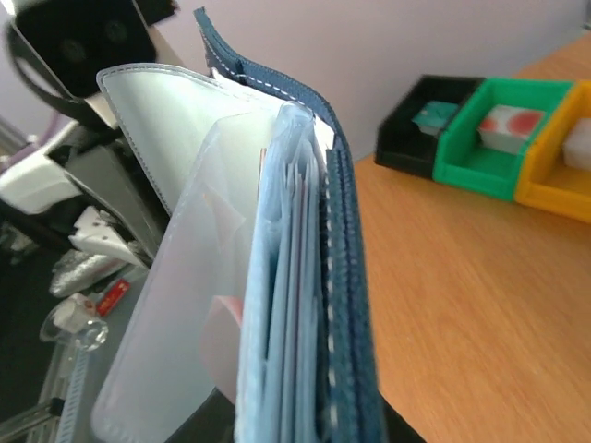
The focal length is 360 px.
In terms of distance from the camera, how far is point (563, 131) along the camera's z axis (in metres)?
0.476

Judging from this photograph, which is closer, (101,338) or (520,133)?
(520,133)

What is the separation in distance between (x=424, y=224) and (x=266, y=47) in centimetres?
39.4

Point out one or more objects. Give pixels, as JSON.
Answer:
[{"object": "red credit card", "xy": [220, 325]}, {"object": "clear sleeve", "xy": [176, 278]}, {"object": "card holder", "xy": [350, 278]}]

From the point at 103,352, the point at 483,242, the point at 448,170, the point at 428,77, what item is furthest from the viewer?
the point at 103,352

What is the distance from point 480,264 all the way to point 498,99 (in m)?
0.280

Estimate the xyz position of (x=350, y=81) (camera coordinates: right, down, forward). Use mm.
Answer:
(109, -259, 685)

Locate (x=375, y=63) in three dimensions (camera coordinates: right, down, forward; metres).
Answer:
(0.153, -0.289, 0.671)

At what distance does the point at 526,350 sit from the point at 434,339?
0.098 metres

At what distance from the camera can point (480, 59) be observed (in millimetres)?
706

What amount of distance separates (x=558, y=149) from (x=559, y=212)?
0.102 m

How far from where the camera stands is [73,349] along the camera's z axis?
2.549 ft

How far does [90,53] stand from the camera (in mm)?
156

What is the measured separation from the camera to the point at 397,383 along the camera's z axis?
438mm

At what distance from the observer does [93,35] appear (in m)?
0.151

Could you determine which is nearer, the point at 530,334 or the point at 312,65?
the point at 530,334

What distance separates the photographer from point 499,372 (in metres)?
0.395

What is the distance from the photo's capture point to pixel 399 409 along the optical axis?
421 millimetres
